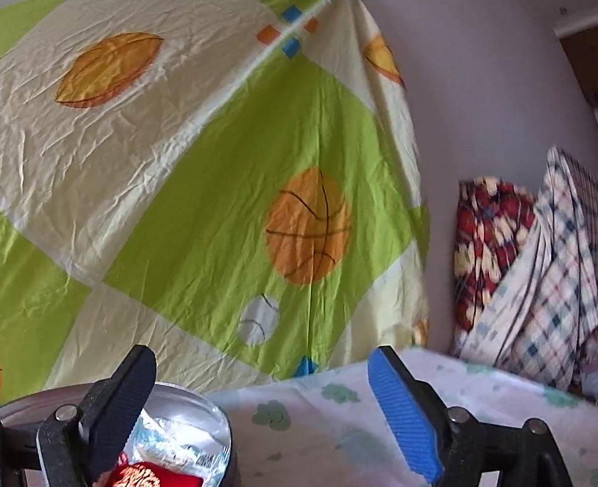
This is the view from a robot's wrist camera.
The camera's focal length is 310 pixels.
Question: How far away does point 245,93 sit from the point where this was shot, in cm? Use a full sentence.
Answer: The distance from the camera to point 245,93 is 39.2 centimetres.

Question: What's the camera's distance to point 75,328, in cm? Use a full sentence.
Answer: Point 75,328 appears at a camera distance of 31.1 centimetres.

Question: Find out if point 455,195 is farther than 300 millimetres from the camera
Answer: Yes

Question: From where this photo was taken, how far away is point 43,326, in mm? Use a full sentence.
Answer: The distance between the lens and point 43,326 is 284 millimetres.

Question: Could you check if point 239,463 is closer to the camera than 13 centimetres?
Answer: No

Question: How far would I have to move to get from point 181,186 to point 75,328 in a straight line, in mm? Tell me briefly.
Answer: Straight-line distance, point 181,186 to point 75,328: 233 millimetres.

